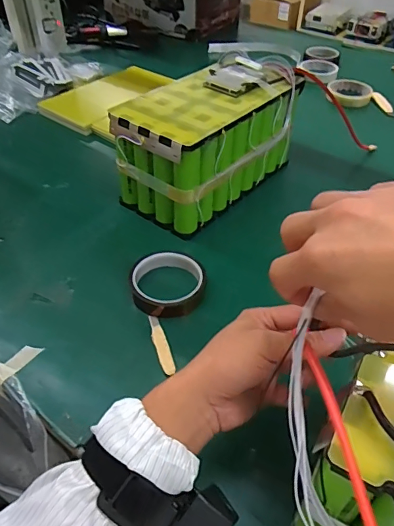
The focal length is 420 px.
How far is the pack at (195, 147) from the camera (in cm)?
63.2
